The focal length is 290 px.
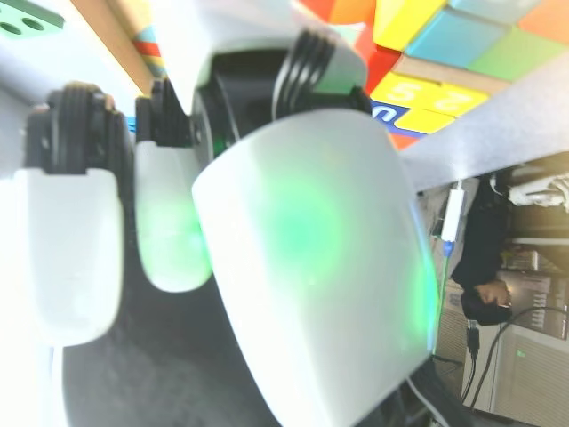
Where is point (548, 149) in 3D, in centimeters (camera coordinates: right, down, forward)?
(30.3, -9.2, 30.9)

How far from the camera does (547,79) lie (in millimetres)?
186

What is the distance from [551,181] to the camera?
3.071 ft

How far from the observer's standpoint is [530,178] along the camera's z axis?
1022mm

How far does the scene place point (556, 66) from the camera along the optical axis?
17.2 centimetres

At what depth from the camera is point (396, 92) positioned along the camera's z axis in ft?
0.533

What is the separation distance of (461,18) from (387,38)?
0.097 ft

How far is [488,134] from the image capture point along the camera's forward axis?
0.287 metres

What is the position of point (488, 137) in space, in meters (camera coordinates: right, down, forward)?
(0.218, -0.099, 0.295)

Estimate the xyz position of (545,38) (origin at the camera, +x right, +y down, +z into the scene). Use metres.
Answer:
(0.108, -0.079, 0.108)

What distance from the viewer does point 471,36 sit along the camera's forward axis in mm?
113

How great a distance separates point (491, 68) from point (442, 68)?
0.074 ft

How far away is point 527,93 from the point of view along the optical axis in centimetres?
20.6

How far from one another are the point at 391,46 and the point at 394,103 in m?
0.054

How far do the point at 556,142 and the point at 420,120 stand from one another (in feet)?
0.721

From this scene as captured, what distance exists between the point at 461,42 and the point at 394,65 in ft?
0.102

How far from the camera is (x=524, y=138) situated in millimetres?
287

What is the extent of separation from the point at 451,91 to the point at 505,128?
0.172m
